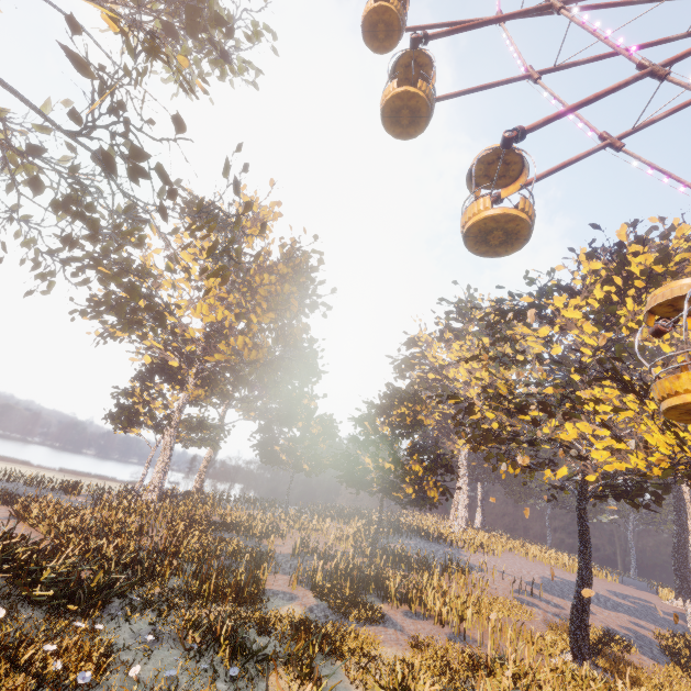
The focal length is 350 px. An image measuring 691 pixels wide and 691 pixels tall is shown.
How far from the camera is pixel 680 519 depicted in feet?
109

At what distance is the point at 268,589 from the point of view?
16.3 meters

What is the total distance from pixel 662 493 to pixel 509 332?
11848mm

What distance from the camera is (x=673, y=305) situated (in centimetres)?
765

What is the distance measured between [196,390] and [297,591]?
21057 millimetres

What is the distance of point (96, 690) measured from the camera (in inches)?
303

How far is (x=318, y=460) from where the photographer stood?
31.4 metres

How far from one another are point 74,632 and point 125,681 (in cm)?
270

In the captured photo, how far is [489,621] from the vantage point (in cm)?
1657

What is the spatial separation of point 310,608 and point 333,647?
3.52 metres

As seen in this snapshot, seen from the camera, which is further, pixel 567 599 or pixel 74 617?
pixel 567 599

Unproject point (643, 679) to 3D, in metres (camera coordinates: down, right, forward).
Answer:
(13.81, 12.31, 14.45)

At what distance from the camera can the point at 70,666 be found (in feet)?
27.0

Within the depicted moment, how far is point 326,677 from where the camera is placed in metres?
9.76

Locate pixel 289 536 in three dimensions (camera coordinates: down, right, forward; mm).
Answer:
(14492, -4237, 26675)

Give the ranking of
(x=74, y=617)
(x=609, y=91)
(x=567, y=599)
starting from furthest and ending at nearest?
(x=567, y=599) → (x=74, y=617) → (x=609, y=91)

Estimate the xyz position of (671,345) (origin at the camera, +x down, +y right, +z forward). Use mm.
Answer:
(17, 28198, 30149)

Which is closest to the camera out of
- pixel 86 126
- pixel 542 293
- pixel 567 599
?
pixel 86 126

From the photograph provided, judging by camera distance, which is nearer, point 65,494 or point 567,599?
point 567,599

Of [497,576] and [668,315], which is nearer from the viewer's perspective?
[668,315]

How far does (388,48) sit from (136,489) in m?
35.8

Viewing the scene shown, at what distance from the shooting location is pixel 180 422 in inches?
1257

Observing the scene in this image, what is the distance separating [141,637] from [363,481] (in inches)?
540
